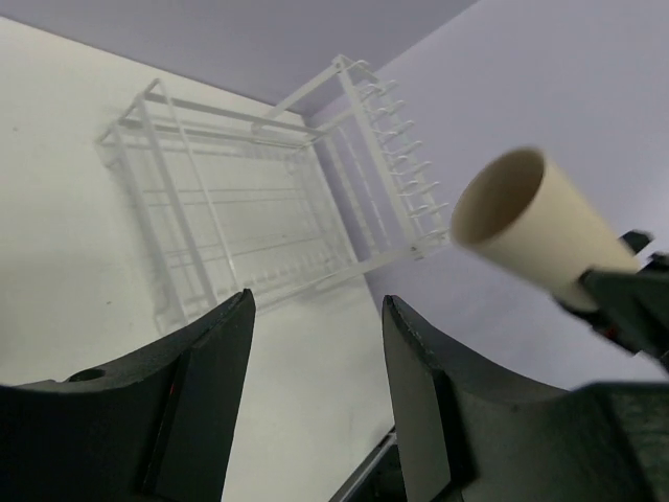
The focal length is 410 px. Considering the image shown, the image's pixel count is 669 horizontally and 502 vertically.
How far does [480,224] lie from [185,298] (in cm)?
37.0

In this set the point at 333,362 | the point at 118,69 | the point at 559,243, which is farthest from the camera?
the point at 333,362

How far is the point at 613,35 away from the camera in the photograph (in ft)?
2.22

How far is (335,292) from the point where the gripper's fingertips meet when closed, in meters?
0.65

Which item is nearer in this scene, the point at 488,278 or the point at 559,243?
the point at 559,243

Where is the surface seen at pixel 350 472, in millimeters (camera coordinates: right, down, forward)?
(28, 346, 644)

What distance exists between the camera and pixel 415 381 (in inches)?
3.67

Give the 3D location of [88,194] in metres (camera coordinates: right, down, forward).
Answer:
(-0.279, -0.068, 0.463)

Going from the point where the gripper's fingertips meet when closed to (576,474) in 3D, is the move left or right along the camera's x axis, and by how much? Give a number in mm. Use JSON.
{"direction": "right", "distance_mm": 28}

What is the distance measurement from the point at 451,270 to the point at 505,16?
494 mm

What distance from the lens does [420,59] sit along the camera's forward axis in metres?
0.84

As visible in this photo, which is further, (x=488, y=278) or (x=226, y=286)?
(x=488, y=278)

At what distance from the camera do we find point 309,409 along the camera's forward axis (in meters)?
0.62

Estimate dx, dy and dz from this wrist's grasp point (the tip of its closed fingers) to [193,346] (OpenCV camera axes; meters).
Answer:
(-0.026, 0.004, -0.056)

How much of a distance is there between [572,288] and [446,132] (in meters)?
0.59

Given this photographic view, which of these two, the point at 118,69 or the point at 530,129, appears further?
the point at 530,129

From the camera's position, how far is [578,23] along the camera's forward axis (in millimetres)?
700

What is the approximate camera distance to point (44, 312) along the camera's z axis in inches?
15.17

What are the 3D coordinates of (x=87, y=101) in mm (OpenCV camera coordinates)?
(-307, -190, 506)

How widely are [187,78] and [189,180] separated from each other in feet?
0.67

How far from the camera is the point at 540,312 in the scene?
779 mm

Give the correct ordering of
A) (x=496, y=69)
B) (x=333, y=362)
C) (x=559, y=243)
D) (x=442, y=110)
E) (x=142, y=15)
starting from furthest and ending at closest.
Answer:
(x=442, y=110) → (x=496, y=69) → (x=333, y=362) → (x=142, y=15) → (x=559, y=243)

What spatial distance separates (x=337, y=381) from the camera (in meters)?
0.70

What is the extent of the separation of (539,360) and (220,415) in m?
0.82

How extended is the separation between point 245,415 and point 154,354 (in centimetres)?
48.0

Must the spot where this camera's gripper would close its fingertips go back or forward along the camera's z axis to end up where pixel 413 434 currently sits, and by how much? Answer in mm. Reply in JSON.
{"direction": "back", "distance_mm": 53}

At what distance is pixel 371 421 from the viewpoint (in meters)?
0.74
